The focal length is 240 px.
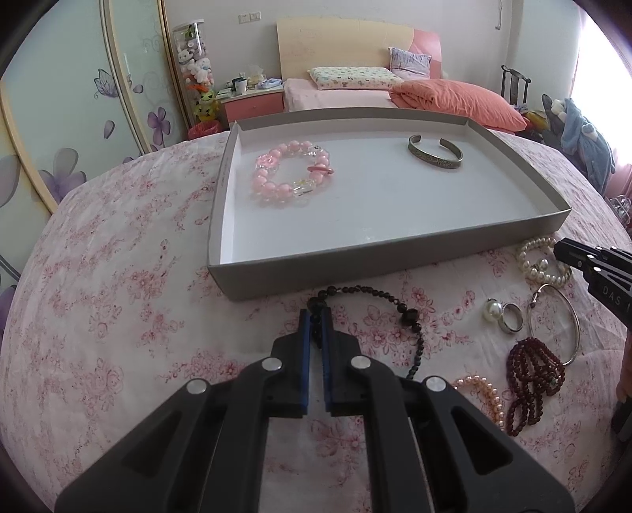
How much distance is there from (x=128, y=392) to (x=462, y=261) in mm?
237

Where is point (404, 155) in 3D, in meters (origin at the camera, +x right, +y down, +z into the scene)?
(0.096, -0.110, 0.233)

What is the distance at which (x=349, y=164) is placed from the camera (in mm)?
219

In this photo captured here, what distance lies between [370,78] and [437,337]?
182.0cm

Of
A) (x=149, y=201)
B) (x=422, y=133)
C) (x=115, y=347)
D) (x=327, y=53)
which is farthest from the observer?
(x=327, y=53)

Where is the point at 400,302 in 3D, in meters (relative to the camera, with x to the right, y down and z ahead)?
(0.050, 0.026, 0.133)

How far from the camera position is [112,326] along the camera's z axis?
123mm

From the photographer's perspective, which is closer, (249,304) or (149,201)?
(249,304)

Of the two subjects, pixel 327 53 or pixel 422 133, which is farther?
pixel 327 53

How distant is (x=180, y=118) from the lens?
1.551 meters

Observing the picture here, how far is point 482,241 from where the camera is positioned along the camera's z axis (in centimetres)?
13.6

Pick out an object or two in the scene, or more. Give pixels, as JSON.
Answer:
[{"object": "glossy pink bead bracelet", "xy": [290, 173]}]

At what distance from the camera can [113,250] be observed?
0.168 metres

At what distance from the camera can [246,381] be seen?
0.208ft

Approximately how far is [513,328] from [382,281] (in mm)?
99

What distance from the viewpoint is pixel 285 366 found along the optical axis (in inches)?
2.96

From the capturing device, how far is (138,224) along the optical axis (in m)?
0.186

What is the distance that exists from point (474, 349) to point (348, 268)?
90 millimetres
